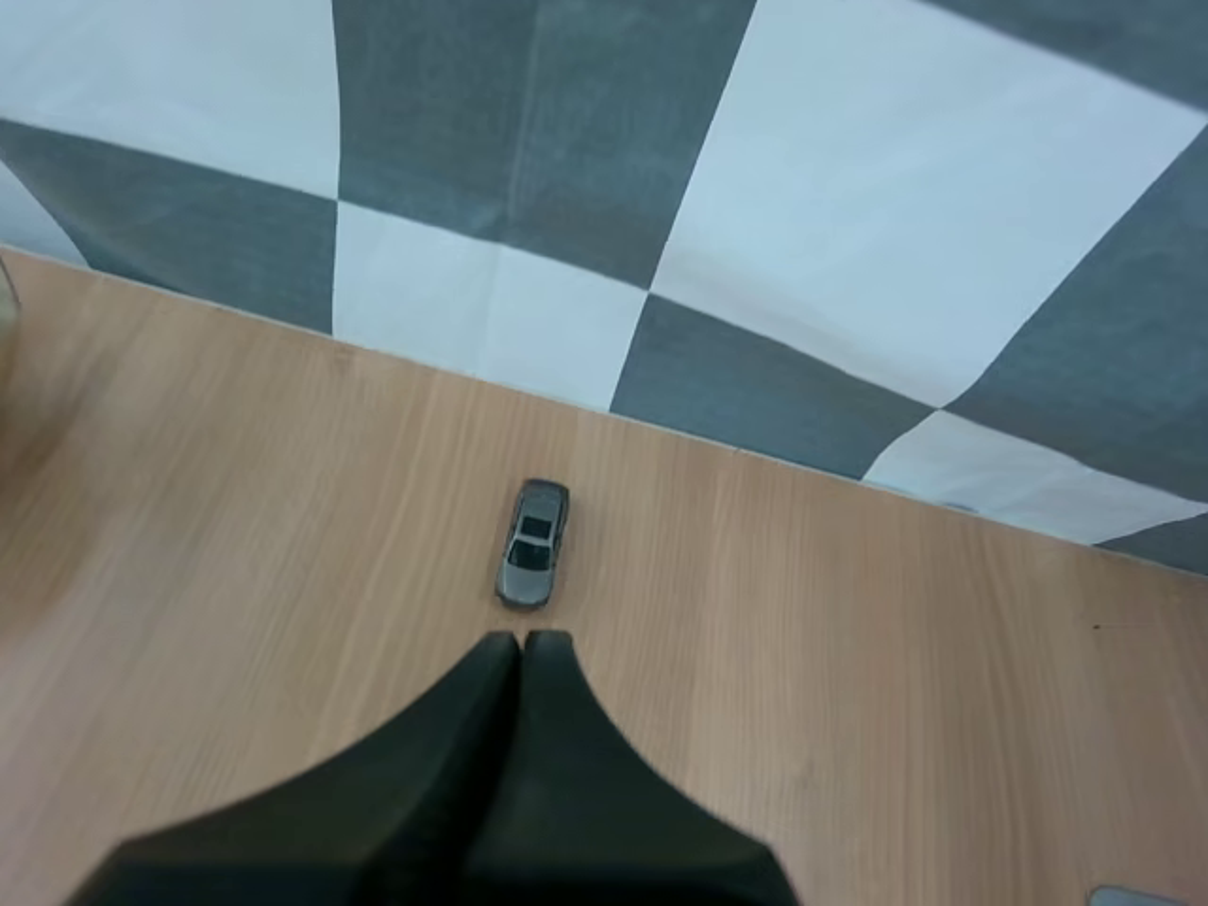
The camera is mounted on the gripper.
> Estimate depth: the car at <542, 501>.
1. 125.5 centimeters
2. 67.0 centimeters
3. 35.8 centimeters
3.
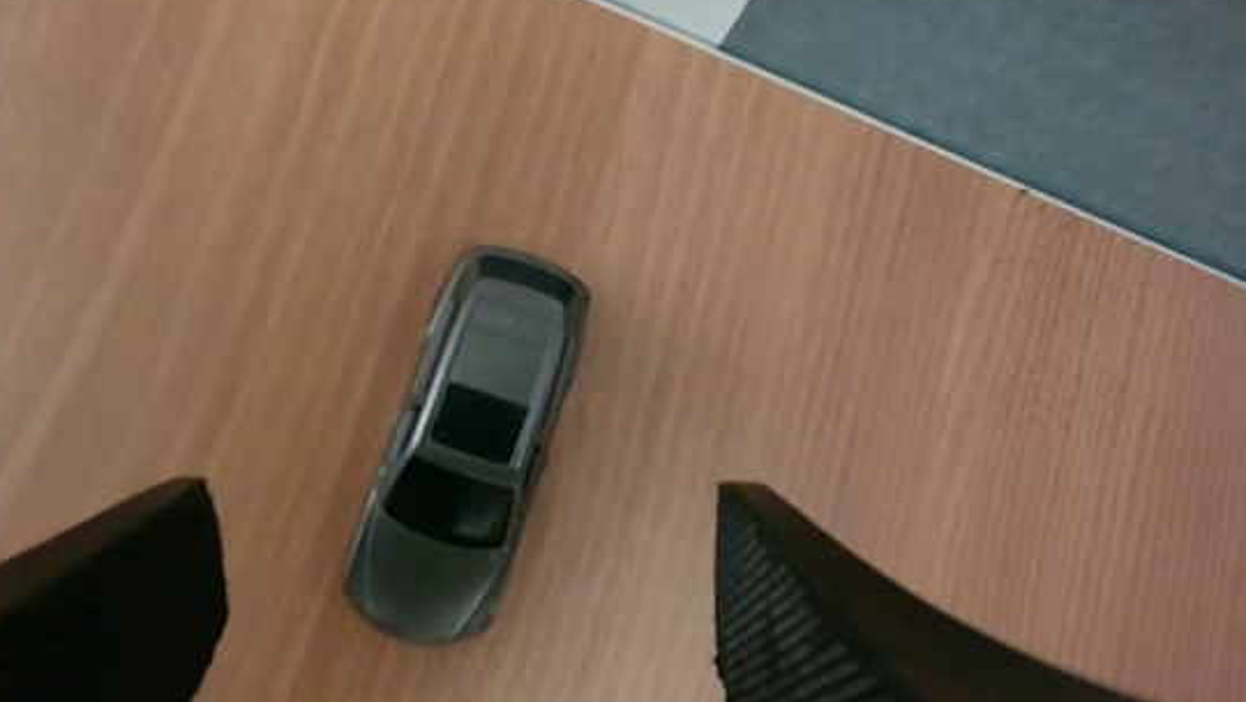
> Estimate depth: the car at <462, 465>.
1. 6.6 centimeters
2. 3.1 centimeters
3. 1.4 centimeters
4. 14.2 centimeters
4.
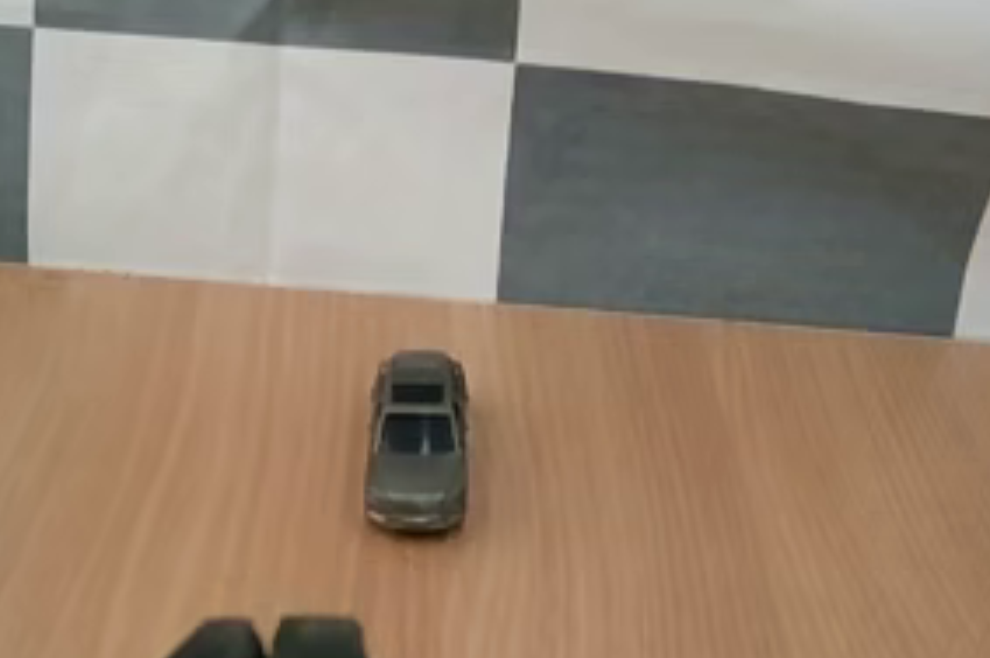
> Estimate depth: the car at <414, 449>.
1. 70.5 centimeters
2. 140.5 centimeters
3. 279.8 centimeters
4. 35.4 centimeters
4.
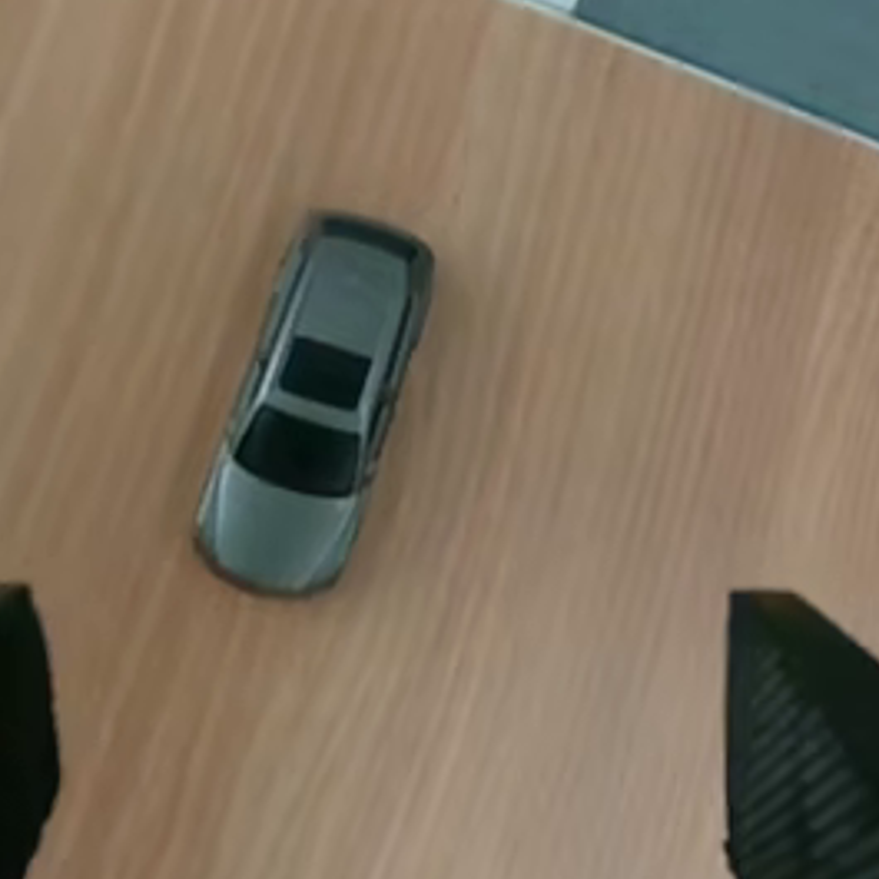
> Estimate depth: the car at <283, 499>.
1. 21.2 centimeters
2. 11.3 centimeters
1.
